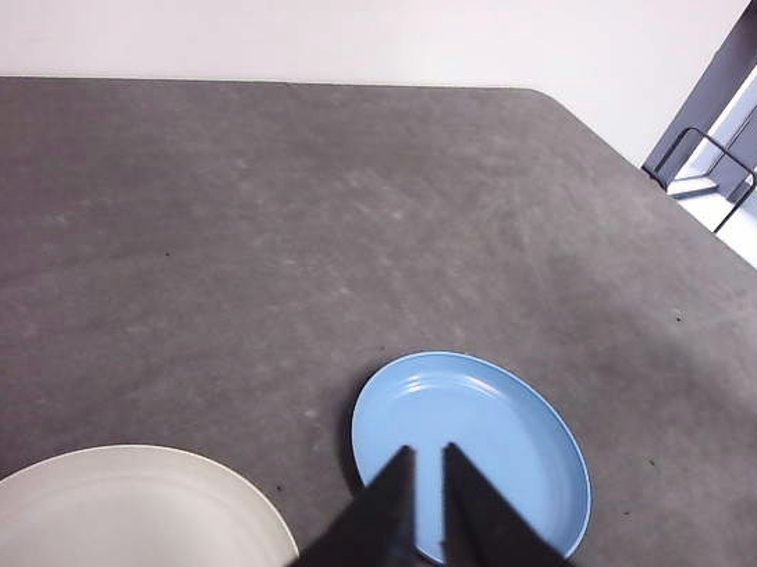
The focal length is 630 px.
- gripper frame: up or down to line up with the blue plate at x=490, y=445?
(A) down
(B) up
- A
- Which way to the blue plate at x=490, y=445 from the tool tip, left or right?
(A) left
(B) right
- B
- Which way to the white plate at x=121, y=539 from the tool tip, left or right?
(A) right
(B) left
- B
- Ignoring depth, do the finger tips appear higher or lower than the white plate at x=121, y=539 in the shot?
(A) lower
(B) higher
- B
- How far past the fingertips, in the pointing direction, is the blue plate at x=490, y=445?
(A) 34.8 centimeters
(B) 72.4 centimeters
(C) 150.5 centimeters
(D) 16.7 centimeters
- A
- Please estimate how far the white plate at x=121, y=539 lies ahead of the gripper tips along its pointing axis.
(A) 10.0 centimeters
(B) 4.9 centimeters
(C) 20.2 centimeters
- C
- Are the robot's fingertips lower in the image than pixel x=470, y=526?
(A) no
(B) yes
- A
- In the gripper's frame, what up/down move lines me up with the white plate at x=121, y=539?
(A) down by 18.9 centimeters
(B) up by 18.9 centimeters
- A
